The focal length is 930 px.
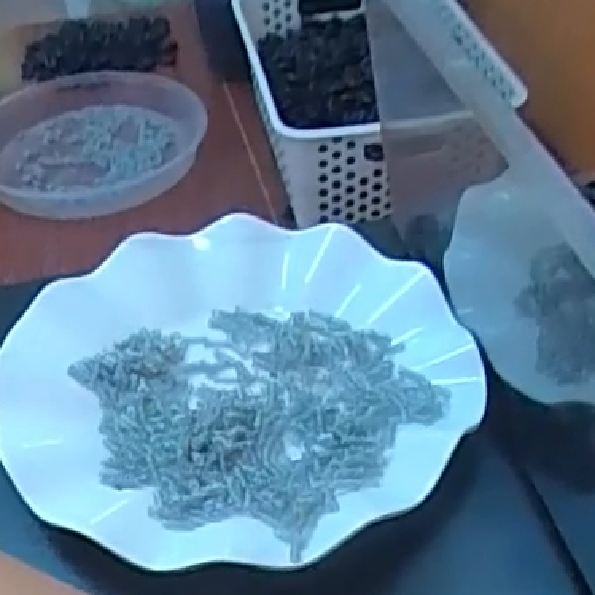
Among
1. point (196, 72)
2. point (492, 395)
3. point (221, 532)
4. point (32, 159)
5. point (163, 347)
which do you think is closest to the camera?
point (221, 532)

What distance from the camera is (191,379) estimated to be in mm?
386

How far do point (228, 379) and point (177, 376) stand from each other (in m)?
0.021

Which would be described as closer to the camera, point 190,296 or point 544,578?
point 544,578

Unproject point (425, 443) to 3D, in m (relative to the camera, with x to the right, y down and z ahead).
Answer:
(0.046, 0.053, 0.336)

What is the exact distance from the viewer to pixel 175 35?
3.715 feet

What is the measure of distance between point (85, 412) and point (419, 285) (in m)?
0.150

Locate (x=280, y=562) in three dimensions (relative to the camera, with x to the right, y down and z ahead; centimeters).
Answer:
(-0.5, 8.6, 30.0)

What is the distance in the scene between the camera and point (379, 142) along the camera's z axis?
2.492ft

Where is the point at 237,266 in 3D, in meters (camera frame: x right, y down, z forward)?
(-0.028, -0.014, 0.427)

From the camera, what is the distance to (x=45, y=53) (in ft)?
3.787

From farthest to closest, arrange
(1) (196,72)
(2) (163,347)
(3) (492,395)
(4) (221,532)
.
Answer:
(1) (196,72) → (2) (163,347) → (3) (492,395) → (4) (221,532)

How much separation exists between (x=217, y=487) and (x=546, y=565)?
0.406 ft

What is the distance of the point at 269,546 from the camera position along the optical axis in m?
0.304

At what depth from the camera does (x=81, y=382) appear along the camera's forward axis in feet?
1.241

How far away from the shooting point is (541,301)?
398 mm

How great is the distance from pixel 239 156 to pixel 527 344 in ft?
2.788

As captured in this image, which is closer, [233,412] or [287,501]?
[287,501]

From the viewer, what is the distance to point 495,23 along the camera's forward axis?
1.103 meters

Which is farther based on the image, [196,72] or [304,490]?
[196,72]

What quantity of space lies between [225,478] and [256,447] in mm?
21

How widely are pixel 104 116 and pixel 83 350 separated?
0.672 meters

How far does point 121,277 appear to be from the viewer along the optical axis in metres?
0.418
